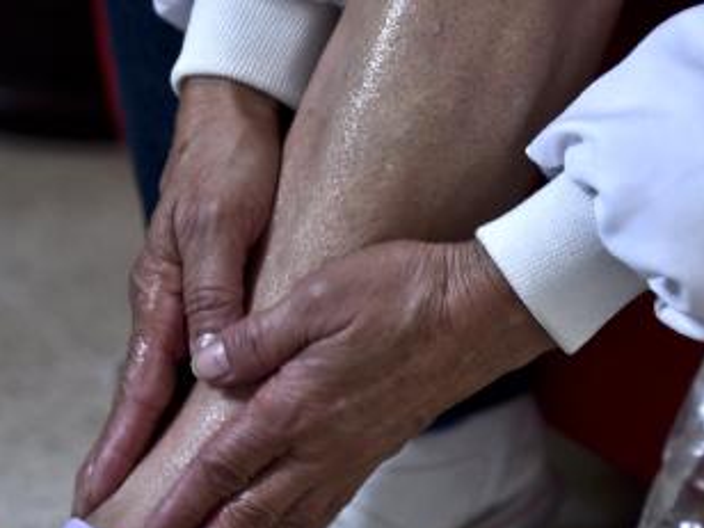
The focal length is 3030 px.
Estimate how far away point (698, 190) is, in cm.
103.2
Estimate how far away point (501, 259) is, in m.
1.075
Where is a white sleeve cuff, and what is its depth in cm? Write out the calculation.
Position in the image: (561, 264)
Edges: (524, 202), (597, 330)
Apparent span = √((597 - 524)² + (330 - 202)²) = 147 px
Physical span ≈ 5.2 cm
Depth = focal length × physical span / apparent span = 3030 × 5.2 / 147 = 107.2 cm
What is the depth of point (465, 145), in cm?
110.3
